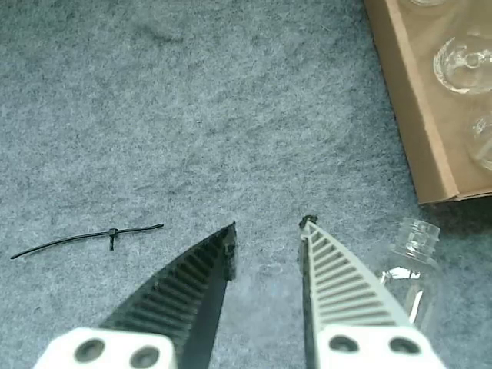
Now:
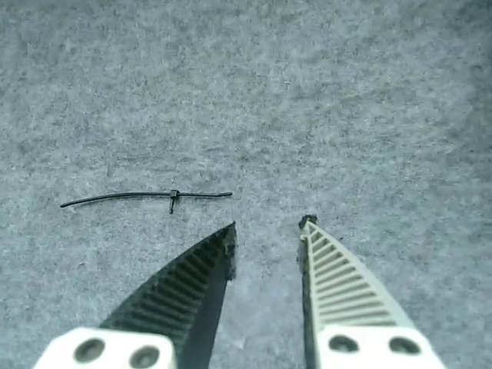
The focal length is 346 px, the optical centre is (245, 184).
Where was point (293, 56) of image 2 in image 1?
[201, 98]
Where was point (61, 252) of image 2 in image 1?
[18, 300]
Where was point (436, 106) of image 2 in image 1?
[324, 126]
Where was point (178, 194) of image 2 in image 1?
[117, 231]
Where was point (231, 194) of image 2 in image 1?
[162, 226]
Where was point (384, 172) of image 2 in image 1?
[290, 188]
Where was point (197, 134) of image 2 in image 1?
[127, 176]
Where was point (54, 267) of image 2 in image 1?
[12, 315]
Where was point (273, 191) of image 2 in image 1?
[198, 217]
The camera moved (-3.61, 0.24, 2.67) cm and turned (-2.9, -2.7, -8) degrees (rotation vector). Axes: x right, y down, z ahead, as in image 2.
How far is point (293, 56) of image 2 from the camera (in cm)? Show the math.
Same point in image 1: (201, 98)
Lens distortion: small
Corrected for the turn = (201, 98) rotated by (2.9, 2.7, 8) degrees = (231, 75)
Shift in x = 231 - 293 = -62 px
Pixels from centre = 231 - 245 = -14 px
Depth = (focal length * move right - pixels from centre * move ahead) / shift = (346 * (-3.61) - (-14) * 2.67) / (-62) = (-1249.06 - (-37.38)) / (-62) = -1211.68 / (-62) = 19.5 cm
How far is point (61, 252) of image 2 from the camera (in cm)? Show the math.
Same point in image 1: (18, 300)
Lens distortion: small
Corrected for the turn = (18, 300) rotated by (2.9, 2.7, 8) degrees = (31, 248)
Shift in x = 31 - 61 = -30 px
Pixels from centre = 31 - 245 = -214 px
Depth = (focal length * move right - pixels from centre * move ahead) / shift = (346 * (-3.61) - (-214) * 2.67) / (-30) = (-1249.06 - (-571.38)) / (-30) = -677.68 / (-30) = 22.6 cm
